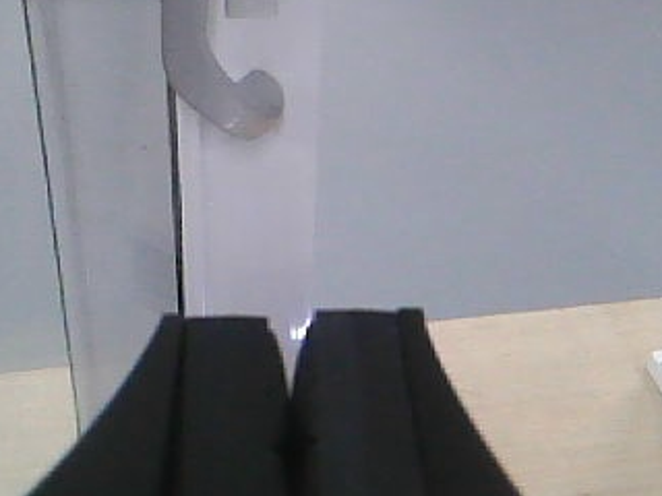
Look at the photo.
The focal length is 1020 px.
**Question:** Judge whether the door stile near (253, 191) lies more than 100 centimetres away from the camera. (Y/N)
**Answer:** N

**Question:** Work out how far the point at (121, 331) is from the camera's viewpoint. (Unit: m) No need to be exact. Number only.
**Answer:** 0.62

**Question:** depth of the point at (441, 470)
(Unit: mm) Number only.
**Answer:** 90

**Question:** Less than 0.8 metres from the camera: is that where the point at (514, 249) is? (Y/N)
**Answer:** N

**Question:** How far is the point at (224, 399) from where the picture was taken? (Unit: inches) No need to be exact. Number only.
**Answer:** 4

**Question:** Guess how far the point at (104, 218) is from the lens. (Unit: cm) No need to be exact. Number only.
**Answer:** 56

